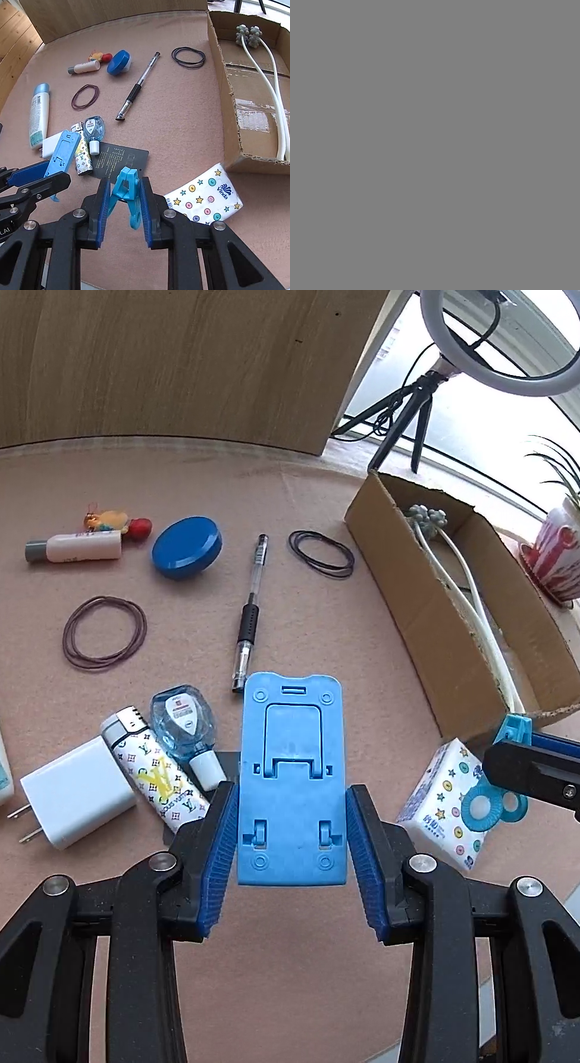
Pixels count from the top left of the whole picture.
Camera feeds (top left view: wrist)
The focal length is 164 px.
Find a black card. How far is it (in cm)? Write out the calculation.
Location: (120, 161)
Opposite edges: (114, 182), (121, 145)
Apparent size = sqrt((121 - 114)^2 + (182 - 145)^2) = 38 px
Physical size ≈ 4.9 cm
Depth = focal length * physical size / apparent size = 164 * 4.9 / 38 = 21.1 cm
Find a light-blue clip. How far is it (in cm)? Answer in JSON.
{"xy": [127, 196], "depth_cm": 11.2}
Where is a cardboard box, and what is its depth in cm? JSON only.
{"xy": [263, 125], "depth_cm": 15.4}
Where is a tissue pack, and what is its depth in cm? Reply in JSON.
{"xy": [205, 199], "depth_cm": 13.4}
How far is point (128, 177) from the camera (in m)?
0.11
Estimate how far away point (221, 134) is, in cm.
17.7
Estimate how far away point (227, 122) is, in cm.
15.5
